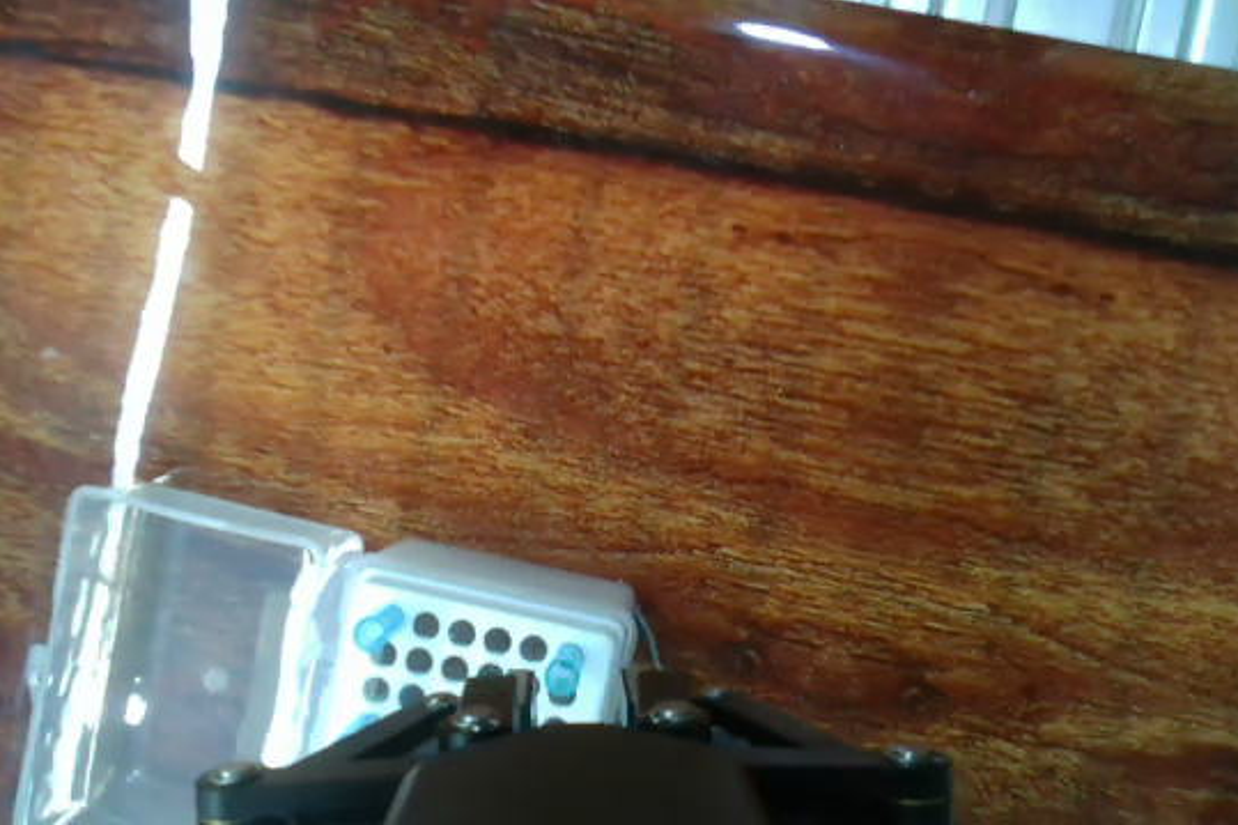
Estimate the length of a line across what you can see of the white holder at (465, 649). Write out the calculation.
Physical size: about 8.5 cm
Edge pixels: (340, 640), (634, 625)
Size in pixels = sqrt((634 - 340)^2 + (640 - 625)^2) = 294 px
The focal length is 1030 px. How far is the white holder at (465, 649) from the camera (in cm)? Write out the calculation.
Depth = focal length * physical size / size in pixels = 1030 * 8.5 / 294 = 29.8 cm
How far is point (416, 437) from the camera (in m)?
0.355
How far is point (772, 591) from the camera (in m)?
0.346
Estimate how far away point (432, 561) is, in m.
0.325
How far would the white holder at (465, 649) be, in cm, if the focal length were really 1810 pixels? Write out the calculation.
Depth = focal length * physical size / size in pixels = 1810 * 8.5 / 294 = 52.3 cm
